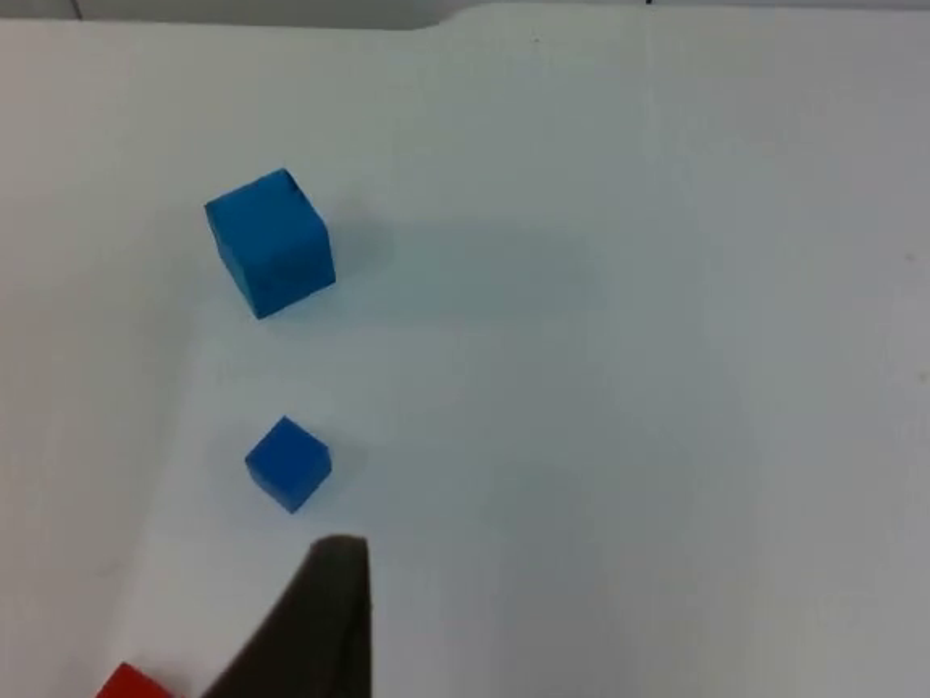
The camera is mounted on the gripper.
Edge to edge, the small blue cube at column 289, row 462 spans 34 mm.
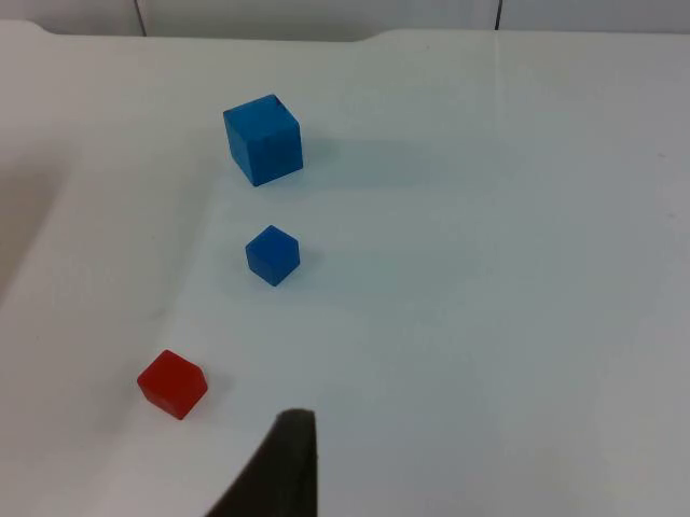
Edge to edge, the red cube at column 174, row 382 spans 37 mm.
